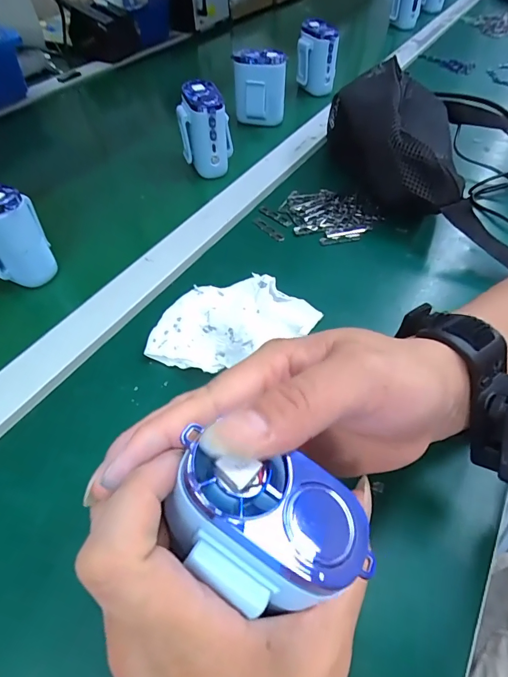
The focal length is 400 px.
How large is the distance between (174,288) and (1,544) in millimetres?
222

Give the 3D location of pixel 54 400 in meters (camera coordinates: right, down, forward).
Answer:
(-0.140, 0.044, 0.280)

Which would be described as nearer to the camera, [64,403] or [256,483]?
[256,483]

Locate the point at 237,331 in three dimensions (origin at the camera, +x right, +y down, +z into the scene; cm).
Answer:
(-1.2, -0.5, 30.0)

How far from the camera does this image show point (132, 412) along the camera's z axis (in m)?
0.278

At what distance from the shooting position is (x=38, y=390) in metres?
0.283

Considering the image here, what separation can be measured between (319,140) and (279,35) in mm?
673

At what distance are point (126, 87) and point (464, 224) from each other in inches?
26.73

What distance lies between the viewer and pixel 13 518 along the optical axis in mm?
235

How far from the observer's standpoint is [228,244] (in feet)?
1.296

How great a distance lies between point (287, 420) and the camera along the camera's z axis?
12.9 cm

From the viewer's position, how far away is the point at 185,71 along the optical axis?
2.613 ft

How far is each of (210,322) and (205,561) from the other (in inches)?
8.10

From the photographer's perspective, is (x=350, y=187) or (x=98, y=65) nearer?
(x=350, y=187)

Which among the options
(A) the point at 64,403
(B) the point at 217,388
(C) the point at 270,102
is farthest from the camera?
(C) the point at 270,102

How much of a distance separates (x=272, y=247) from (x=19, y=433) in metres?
0.268

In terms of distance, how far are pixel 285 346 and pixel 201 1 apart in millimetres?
927

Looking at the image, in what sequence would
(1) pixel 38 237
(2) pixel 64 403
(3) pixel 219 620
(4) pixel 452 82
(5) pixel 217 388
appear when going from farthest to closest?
1. (4) pixel 452 82
2. (1) pixel 38 237
3. (2) pixel 64 403
4. (5) pixel 217 388
5. (3) pixel 219 620

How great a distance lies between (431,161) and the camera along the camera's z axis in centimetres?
36.3

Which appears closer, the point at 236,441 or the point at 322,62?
the point at 236,441

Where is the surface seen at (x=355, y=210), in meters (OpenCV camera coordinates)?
(0.109, -0.137, 0.427)

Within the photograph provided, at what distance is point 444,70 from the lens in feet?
2.248

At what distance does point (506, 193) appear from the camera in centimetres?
44.6
